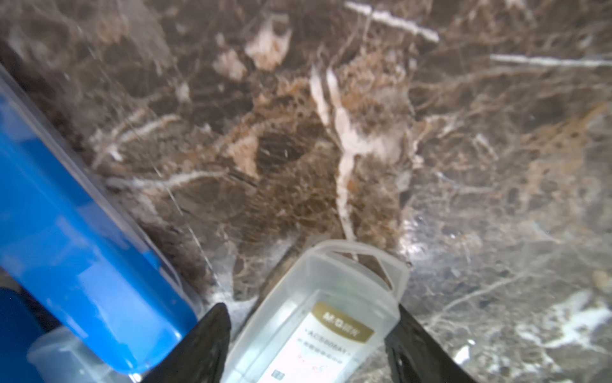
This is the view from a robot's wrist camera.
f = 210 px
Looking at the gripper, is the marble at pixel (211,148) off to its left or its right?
Left

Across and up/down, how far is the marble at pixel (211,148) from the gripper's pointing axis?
Left 3.7 centimeters, up 6.5 centimeters

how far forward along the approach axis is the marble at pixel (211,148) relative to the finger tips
1.8 centimeters

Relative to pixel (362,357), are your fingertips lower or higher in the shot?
Higher

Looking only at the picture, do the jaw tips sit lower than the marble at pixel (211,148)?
Yes

